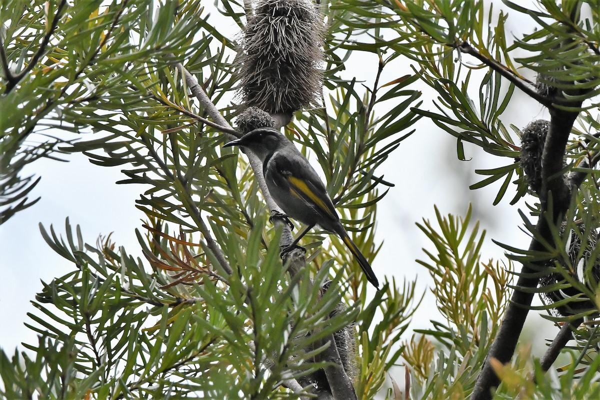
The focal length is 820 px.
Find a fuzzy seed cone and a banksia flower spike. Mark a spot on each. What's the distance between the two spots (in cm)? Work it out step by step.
Fuzzy seed cone: at (344, 351), depth ≈ 64.3 cm
Banksia flower spike: at (533, 152), depth ≈ 50.5 cm
Offset across the image ≈ 18.4 cm
Depth offset = 64.3 - 50.5 = 13.8 cm
Total distance = √(offset across the image² + depth offset²) = √(18.4² + 13.8²) = 23.0 cm
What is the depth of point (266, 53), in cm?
76.4
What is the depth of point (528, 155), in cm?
50.5
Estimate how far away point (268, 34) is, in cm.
76.5
